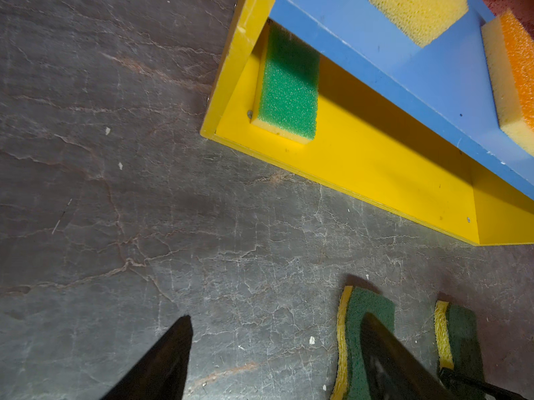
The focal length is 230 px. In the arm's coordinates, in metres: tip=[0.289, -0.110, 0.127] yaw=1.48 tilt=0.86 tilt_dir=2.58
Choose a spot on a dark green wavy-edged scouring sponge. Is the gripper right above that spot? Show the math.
Dark green wavy-edged scouring sponge: pixel (286, 99)
Spot straight below the gripper: (212, 295)
Error right in the image ~ 0.055 m
Error up in the image ~ 0.181 m
Image right, in the arm's axes = (cos(yaw), sin(yaw)) = (cos(1.48), sin(1.48)) = (0.091, 0.996)
Image up, in the arm's axes = (-sin(yaw), cos(yaw)) = (-0.996, 0.091)
Move = error right * image right + error up * image up = 0.055 * (0.091, 0.996) + 0.181 * (-0.996, 0.091) = (-0.175, 0.071) m
Target = tip + move = (0.289, -0.110) + (-0.175, 0.071) = (0.114, -0.039) m
Length of the move = sqrt((-0.175)**2 + 0.071**2) = 0.189 m
Lined up (within 0.02 m)? 0.189 >= 0.02, so no
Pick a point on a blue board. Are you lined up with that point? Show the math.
Blue board: pixel (433, 79)
Spot straight below the gripper: (212, 295)
Error right in the image ~ 0.106 m
Error up in the image ~ 0.138 m
Image right, in the arm's axes = (cos(yaw), sin(yaw)) = (cos(1.48), sin(1.48)) = (0.091, 0.996)
Image up, in the arm's axes = (-sin(yaw), cos(yaw)) = (-0.996, 0.091)
Move = error right * image right + error up * image up = 0.106 * (0.091, 0.996) + 0.138 * (-0.996, 0.091) = (-0.128, 0.118) m
Target = tip + move = (0.289, -0.110) + (-0.128, 0.118) = (0.161, 0.008) m
Length of the move = sqrt((-0.128)**2 + 0.118**2) = 0.174 m
Lined up (within 0.02 m)? 0.174 >= 0.02, so no
